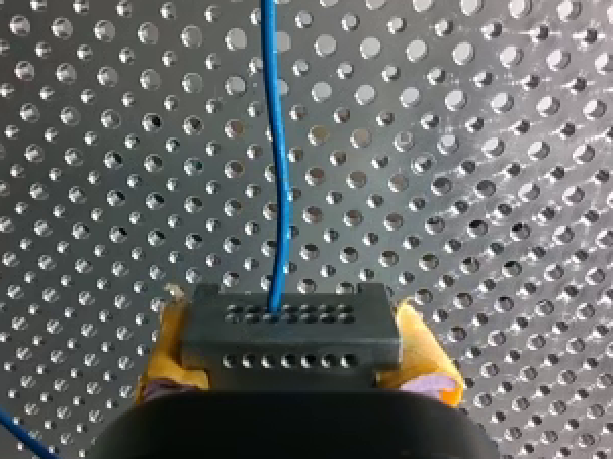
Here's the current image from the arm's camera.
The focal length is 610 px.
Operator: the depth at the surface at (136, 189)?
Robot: Its depth is about 30.4 cm.
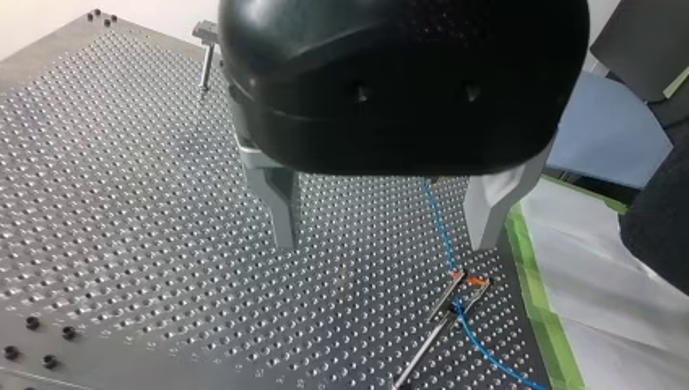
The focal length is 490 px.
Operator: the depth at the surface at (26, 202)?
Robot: Its depth is about 51.8 cm.
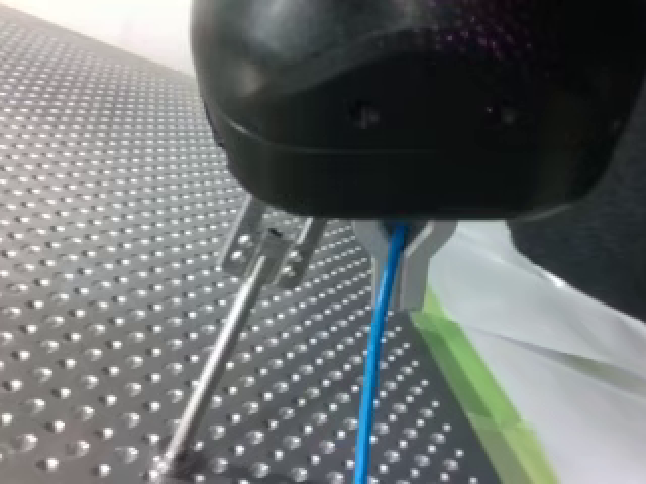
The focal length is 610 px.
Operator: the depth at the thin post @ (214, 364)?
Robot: Its depth is about 24.8 cm.
